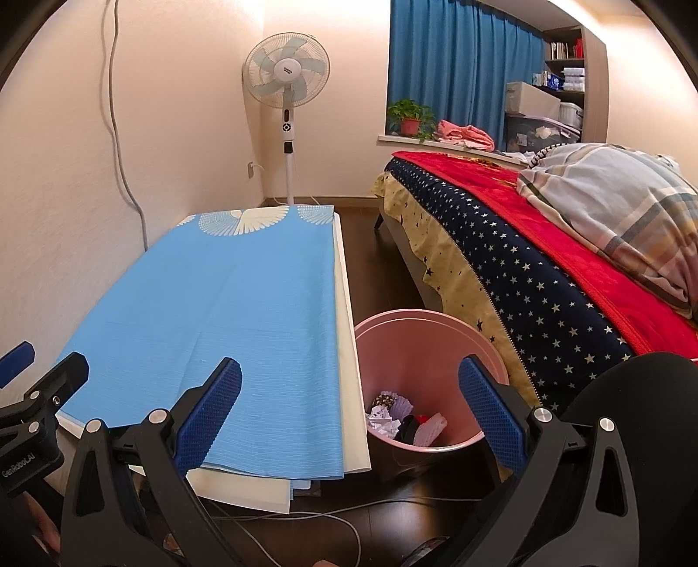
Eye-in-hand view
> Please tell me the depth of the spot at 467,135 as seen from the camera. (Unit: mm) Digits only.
1539
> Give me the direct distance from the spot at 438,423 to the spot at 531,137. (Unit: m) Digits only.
2.421
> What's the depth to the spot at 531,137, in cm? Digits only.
164.7
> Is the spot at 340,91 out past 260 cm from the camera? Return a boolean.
False
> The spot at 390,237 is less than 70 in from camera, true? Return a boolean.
True
